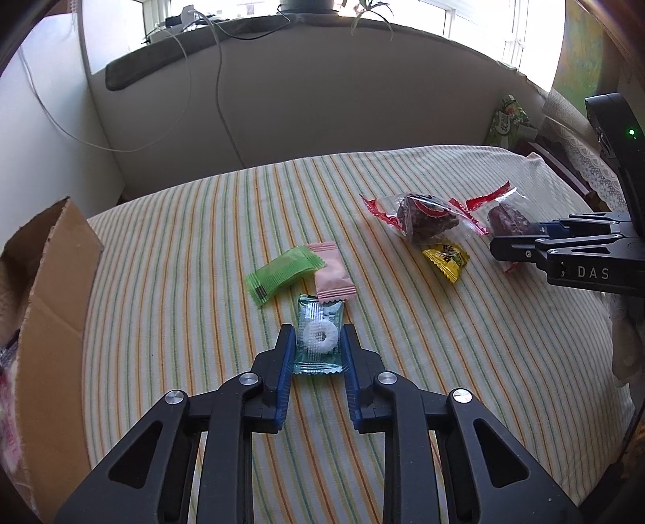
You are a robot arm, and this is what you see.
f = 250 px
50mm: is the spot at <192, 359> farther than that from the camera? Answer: Yes.
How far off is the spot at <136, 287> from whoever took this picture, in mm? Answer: 144mm.
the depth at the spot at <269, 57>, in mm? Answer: 361mm.
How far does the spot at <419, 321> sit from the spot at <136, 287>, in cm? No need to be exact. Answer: 19cm.
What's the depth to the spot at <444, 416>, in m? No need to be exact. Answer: 0.06m.
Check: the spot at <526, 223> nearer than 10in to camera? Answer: Yes.
